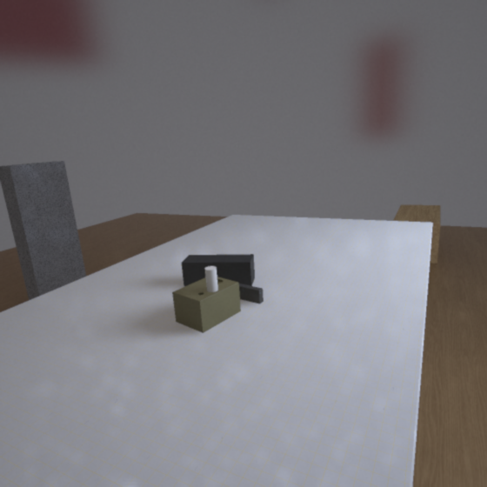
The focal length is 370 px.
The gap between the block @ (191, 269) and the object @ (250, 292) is 4 cm.
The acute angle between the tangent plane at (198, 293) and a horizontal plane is 1 deg.
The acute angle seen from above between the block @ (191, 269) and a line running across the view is 9 deg.
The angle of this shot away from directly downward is 74 deg.
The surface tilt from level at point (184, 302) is 89 deg.
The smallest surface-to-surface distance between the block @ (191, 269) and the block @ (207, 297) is 8 cm.
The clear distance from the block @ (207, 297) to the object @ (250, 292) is 4 cm.
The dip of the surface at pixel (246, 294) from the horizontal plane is 90 deg.
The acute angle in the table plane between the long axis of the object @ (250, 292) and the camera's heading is 54 deg.
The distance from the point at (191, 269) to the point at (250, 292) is 16 cm.
